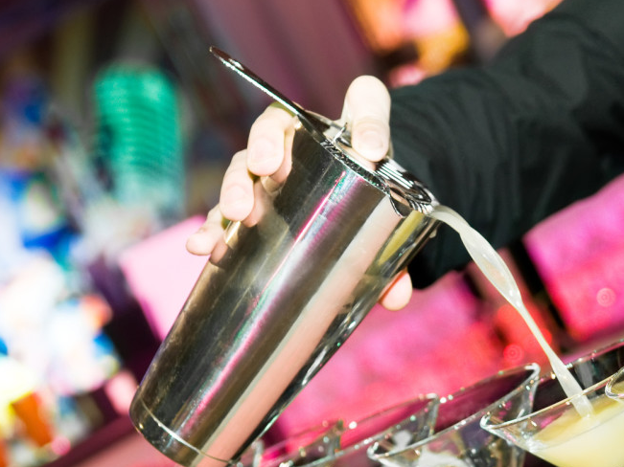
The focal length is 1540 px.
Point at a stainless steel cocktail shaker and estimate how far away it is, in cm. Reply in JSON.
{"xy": [280, 295], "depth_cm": 74.8}
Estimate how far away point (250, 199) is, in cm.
74.8
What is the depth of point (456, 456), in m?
0.75
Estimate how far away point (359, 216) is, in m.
0.73
